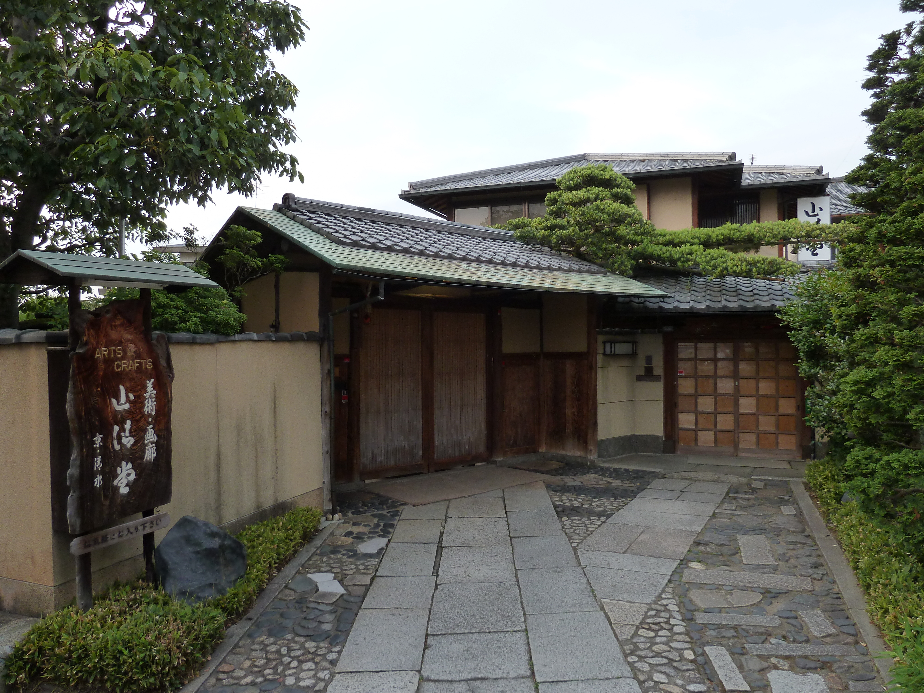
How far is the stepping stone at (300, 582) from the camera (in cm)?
538.3
